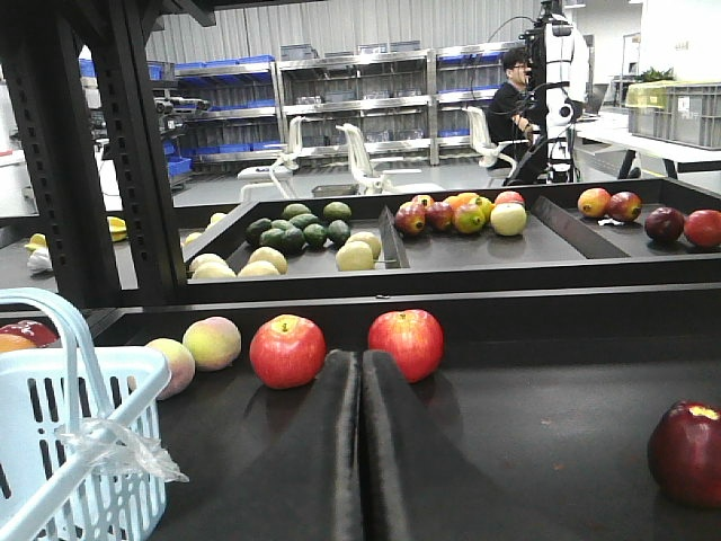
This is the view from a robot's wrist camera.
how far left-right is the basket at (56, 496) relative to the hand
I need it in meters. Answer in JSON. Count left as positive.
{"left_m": 0.179}
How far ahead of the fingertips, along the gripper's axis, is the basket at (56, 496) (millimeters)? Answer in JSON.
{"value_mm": 164}
